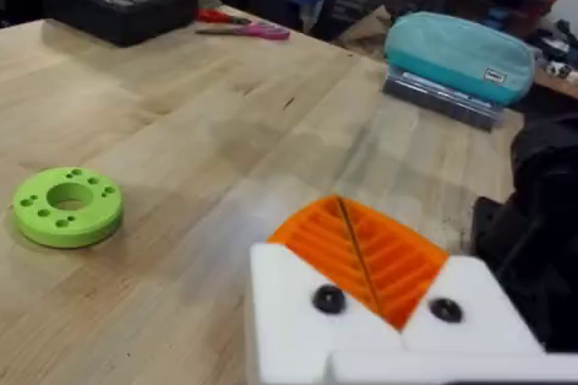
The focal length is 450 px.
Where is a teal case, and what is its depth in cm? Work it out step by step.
Pixel: (445, 48)
Opposite edges: (391, 29), (532, 80)
Size in the image = √((532 − 391)² + (80 − 29)²) = 150 px
Real size ≈ 23.9 cm
Depth = focal length × real size / size in the image = 450 × 23.9 / 150 = 71.7 cm
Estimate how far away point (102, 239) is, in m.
0.378
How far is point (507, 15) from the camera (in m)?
1.457
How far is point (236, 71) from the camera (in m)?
0.719
